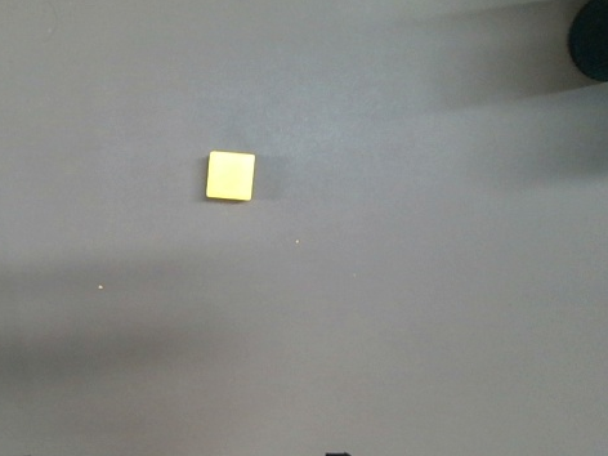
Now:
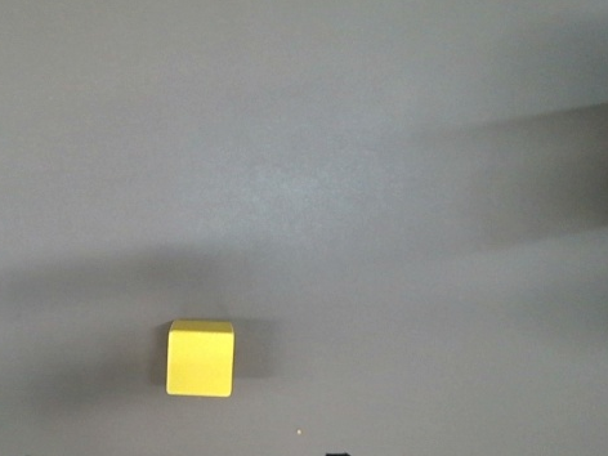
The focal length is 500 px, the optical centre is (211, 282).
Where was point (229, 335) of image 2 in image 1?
[252, 156]
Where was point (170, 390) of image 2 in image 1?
[208, 195]
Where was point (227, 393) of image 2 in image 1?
[248, 198]
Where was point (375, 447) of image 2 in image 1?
[351, 255]
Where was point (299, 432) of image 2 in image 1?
[297, 241]
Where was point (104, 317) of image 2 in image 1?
[161, 150]
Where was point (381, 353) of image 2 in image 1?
[360, 185]
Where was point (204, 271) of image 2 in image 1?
[234, 118]
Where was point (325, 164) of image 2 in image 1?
[326, 41]
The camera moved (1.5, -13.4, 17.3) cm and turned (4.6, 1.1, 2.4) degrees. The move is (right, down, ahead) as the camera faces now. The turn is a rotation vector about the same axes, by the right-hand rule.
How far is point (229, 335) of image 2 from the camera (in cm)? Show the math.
Same point in image 1: (252, 156)
Lens distortion: small
Without the rotation = (252, 156) rotated by (-4.6, -1.1, -2.4) degrees = (237, 197)
Parallax in y = 197 - 335 = -138 px
Pixels from centre = 197 - 282 = -85 px
Depth = (focal length × move down - pixels from centre × move ahead) / parallax = (500 × (-13.4) - (-85) × 17.3) / (-138) = (-6700 - (-1470.5)) / (-138) = -5229.5 / (-138) = 37.9 cm
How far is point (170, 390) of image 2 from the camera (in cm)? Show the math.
Same point in image 1: (208, 195)
Lens distortion: small
Without the rotation = (208, 195) rotated by (-4.6, -1.1, -2.4) degrees = (196, 236)
Parallax in y = 236 - 390 = -154 px
Pixels from centre = 236 - 282 = -46 px
Depth = (focal length × move down - pixels from centre × move ahead) / parallax = (500 × (-13.4) - (-46) × 17.3) / (-154) = (-6700 - (-795.8)) / (-154) = -5904.2 / (-154) = 38.3 cm
